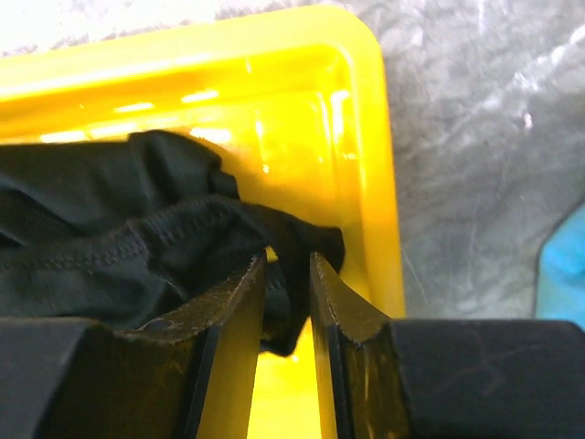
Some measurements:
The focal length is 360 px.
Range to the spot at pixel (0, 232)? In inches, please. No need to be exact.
Maybe 5 in.
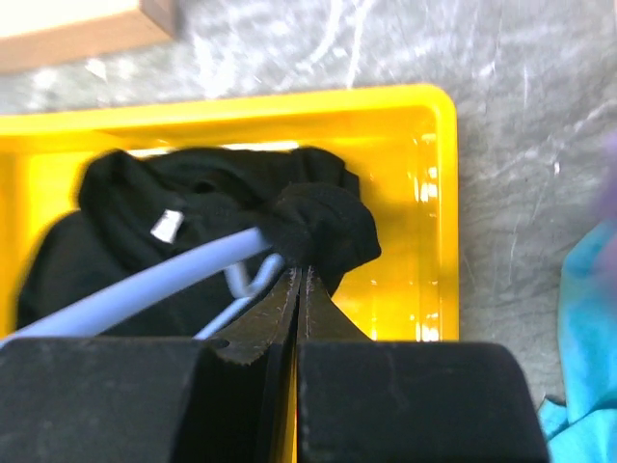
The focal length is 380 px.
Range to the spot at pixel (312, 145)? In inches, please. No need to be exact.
Maybe 11 in.
